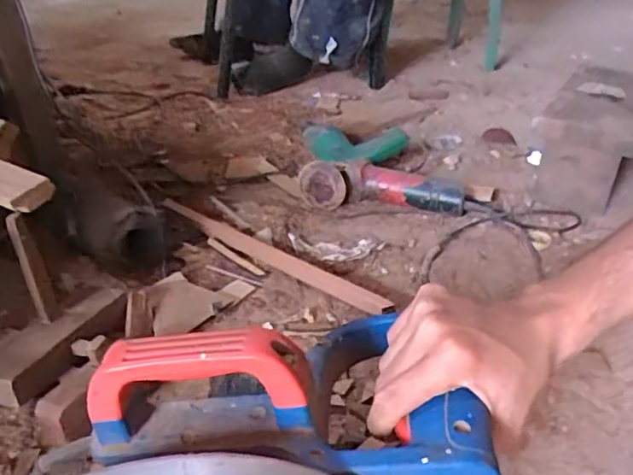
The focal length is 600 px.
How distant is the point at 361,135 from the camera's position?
1.29 meters

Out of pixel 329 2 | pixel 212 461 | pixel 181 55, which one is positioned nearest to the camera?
pixel 212 461

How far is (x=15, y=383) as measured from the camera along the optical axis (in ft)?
1.99

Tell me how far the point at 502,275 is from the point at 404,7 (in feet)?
6.02

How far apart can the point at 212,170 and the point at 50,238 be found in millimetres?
354

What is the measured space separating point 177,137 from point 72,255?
480 millimetres

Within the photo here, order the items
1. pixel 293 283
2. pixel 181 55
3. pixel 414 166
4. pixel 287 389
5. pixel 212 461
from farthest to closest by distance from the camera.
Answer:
1. pixel 181 55
2. pixel 414 166
3. pixel 293 283
4. pixel 287 389
5. pixel 212 461

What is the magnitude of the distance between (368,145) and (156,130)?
0.50m

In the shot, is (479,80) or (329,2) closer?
(329,2)

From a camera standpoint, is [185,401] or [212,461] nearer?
[212,461]

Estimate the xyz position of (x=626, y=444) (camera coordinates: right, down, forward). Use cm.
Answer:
(32.5, 21.7, 62.6)

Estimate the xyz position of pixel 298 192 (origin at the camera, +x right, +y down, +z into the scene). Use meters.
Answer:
(-0.034, -0.082, 1.091)

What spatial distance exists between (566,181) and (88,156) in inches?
34.13

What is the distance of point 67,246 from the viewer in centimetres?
89.4

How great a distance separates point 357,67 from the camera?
59.50 inches

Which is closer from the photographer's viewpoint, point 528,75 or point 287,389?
point 287,389

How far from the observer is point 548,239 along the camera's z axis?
933 millimetres

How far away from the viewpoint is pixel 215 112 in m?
1.44

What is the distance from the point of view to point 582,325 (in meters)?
0.37

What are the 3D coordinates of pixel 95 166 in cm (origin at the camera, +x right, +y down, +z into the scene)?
(-42.0, -13.6, 113.6)

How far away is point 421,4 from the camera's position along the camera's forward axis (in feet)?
8.28

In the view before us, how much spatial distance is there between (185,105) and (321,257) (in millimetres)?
720

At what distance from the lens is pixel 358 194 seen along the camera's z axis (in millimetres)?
1033
